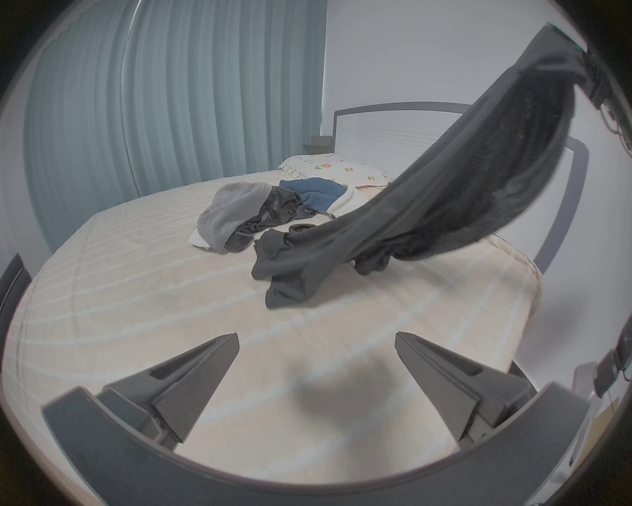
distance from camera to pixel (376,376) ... 16.8 centimetres
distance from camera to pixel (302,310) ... 24.8 centimetres
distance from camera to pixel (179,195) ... 74.9 centimetres
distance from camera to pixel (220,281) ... 28.6 centimetres
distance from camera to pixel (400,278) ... 30.4 centimetres
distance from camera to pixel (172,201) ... 66.4 centimetres
